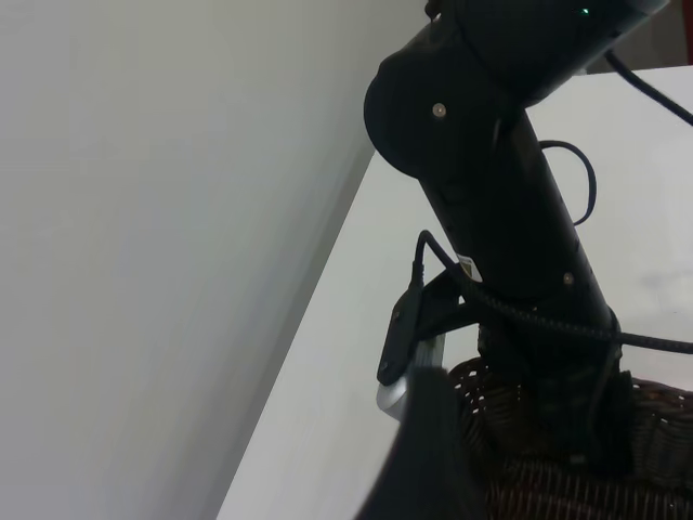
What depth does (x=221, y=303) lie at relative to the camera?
69.9cm

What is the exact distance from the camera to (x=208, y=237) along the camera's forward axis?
2.203 ft

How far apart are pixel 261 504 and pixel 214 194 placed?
1.010 ft

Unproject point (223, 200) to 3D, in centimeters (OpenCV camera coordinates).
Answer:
(-13.4, -6.9, 68.6)

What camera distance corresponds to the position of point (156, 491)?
25.48 inches

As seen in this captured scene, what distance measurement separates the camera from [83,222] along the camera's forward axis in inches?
21.53

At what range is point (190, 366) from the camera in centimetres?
66.8

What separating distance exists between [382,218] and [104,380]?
351mm

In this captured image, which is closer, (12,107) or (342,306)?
(12,107)

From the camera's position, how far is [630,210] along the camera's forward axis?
62.2 centimetres

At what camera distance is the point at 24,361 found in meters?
0.513

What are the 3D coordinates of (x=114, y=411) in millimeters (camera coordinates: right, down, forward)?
(-212, 127, 593)

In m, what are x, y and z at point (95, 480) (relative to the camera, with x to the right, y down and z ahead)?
(-0.225, 0.186, 0.584)

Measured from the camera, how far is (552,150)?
2.322 ft

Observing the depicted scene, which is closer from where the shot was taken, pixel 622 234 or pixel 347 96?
pixel 622 234

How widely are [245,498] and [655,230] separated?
46.0 cm

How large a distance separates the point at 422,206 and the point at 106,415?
0.391 metres

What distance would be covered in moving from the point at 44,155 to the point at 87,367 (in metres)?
0.179

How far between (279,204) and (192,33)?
0.698ft

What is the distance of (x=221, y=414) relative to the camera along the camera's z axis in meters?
0.713
